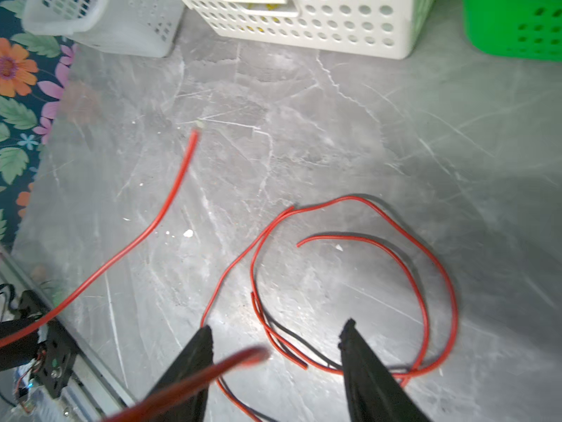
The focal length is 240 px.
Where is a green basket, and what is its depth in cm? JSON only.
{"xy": [548, 30], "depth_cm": 13.0}
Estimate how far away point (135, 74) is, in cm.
40.1
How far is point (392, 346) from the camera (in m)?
0.173
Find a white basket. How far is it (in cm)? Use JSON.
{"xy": [133, 27], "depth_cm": 28.7}
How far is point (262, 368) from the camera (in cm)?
21.4
